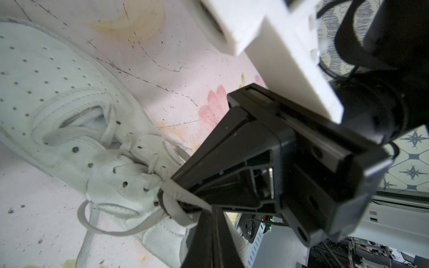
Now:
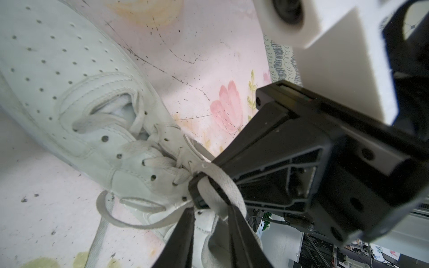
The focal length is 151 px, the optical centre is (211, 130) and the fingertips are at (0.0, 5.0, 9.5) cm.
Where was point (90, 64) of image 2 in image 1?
[62, 82]
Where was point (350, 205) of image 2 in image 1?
[310, 204]
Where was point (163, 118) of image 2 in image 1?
[140, 126]
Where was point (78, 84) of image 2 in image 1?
[49, 101]
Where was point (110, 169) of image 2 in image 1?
[83, 178]
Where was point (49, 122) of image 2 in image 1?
[22, 137]
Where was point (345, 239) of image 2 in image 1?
[309, 240]
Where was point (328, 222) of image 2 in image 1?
[295, 222]
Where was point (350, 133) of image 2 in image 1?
[303, 133]
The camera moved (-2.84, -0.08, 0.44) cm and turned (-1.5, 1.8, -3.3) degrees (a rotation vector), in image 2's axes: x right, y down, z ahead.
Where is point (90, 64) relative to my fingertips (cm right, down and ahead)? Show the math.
Same point in image 1: (62, 82)
Lens distortion: small
Without the rotation = (62, 82) rotated by (1.5, -1.8, 3.3) degrees = (54, 67)
Shift in x = 54 - 90 = -36 px
Pixels from centre = 54 - 211 = -157 px
Depth = (focal length × move right - pixels from centre × move ahead) / shift = (151 × (-2.84) - (-157) × 0.44) / (-36) = (-428.84 - (-69.08)) / (-36) = -359.76 / (-36) = 10.0 cm
Right of the camera ≈ -8.1 cm
Down from the camera ≈ -4.1 cm
From the fingertips = (right, down, depth) - fingertips = (-8.1, -4.1, 10.0) - (0.0, 5.0, 9.5) = (-8.1, -9.1, 0.5) cm
Between the fingers? no
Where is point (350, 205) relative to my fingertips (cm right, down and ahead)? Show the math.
Same point in image 1: (310, 204)
Lens distortion: small
Without the rotation = (310, 204) rotated by (1.5, -1.8, 3.3) degrees = (298, 203)
Shift in x = 298 - 350 = -52 px
Pixels from centre = 298 - 211 = 87 px
Depth = (focal length × move right - pixels from centre × move ahead) / shift = (151 × (-2.84) - 87 × 0.44) / (-52) = (-428.84 - 38.28) / (-52) = -467.12 / (-52) = 9.0 cm
Right of the camera ≈ 8.3 cm
Down from the camera ≈ 4.2 cm
From the fingertips = (right, down, depth) - fingertips = (8.3, 4.2, 9.0) - (0.0, 5.0, 9.5) = (8.3, -0.8, -0.5) cm
Between the fingers? no
